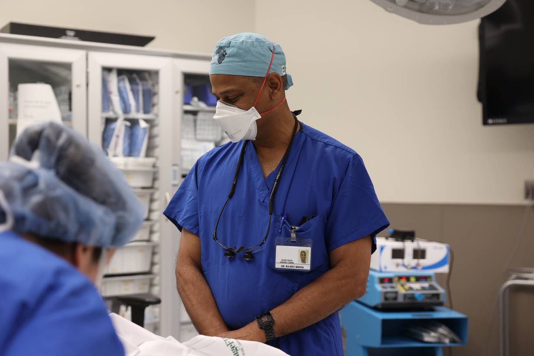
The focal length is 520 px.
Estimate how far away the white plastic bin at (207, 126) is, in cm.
381.2
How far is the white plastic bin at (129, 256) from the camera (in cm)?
363.5
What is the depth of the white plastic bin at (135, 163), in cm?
355.3
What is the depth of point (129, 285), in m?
3.631
